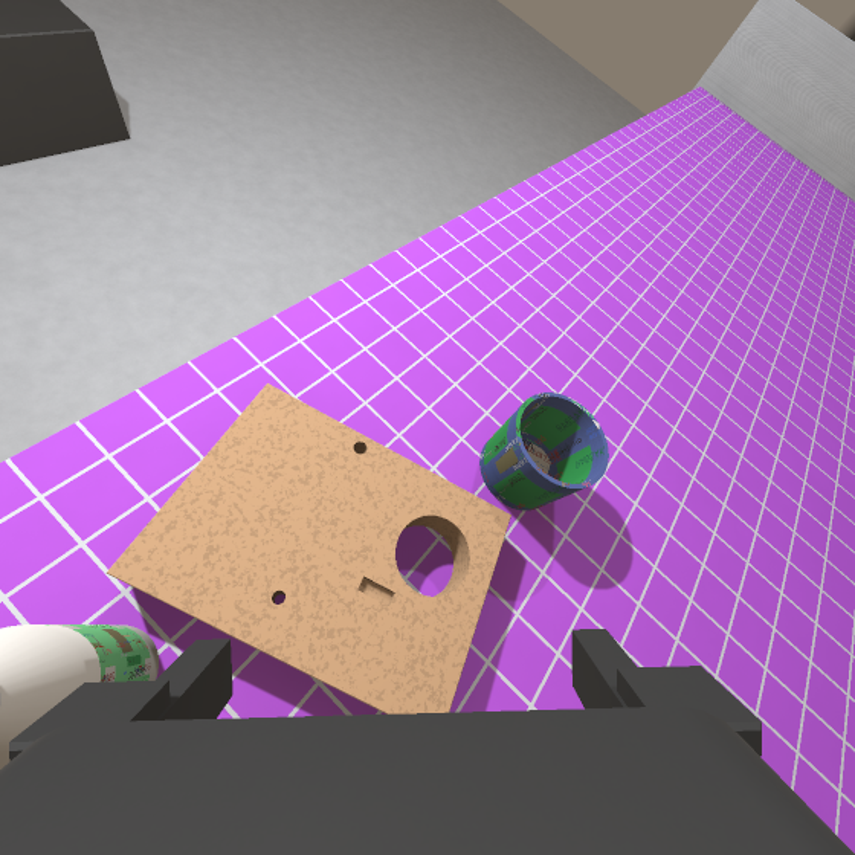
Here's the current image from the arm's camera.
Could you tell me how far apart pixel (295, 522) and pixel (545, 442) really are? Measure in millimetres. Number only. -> 228
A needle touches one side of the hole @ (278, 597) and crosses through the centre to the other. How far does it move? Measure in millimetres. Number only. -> 8
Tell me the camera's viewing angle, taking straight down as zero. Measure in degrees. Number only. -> 31
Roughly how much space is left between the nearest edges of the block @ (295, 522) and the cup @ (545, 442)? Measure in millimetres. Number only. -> 21
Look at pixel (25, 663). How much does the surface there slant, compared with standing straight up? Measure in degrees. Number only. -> 26
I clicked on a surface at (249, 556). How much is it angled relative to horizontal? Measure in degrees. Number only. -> 0
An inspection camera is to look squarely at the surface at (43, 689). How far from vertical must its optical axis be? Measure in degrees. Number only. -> 64
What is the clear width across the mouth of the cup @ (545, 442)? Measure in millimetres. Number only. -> 72
